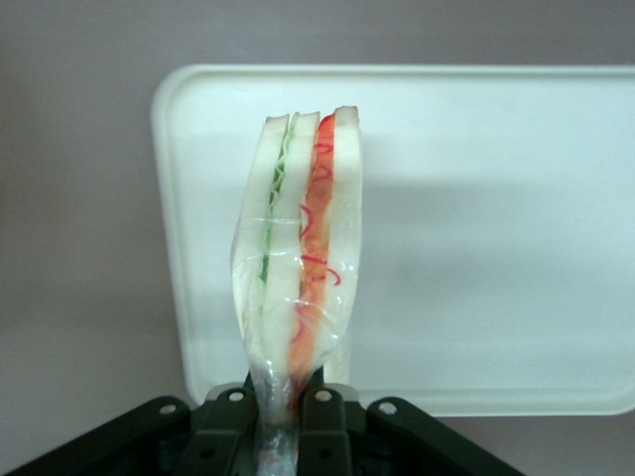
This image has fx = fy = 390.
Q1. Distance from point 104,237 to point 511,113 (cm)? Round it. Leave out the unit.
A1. 30

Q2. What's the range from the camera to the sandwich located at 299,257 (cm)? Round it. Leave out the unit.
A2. 14

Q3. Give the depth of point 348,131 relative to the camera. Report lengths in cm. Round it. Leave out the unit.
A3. 18

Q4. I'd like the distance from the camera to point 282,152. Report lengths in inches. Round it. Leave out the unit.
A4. 7

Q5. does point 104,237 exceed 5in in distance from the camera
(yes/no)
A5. Yes

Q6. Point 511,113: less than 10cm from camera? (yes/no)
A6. No

